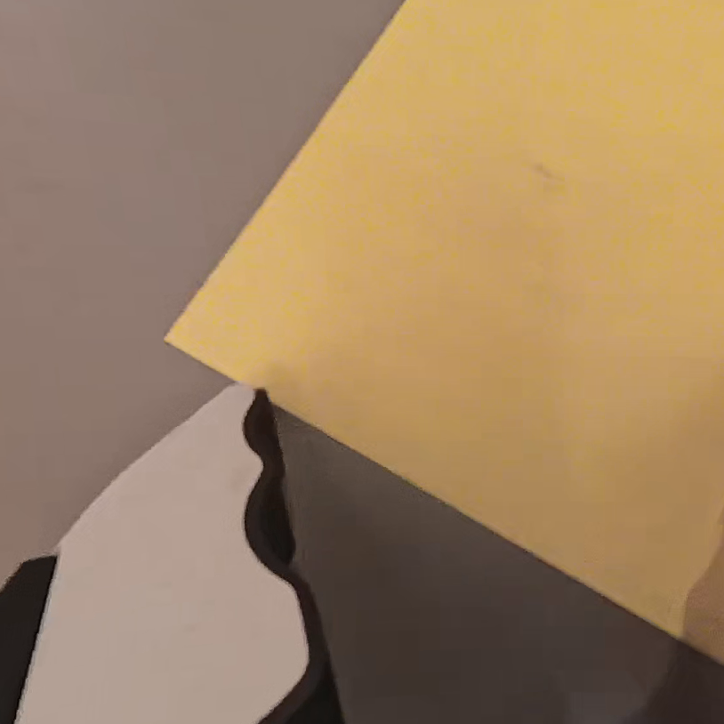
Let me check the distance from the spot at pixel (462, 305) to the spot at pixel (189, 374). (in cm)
Just about 5.5 centimetres.
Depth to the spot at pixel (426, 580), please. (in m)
About 0.136 metres.
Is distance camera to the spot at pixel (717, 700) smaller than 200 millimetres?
Yes.
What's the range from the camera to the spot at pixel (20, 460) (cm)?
Estimated at 15.5 centimetres.
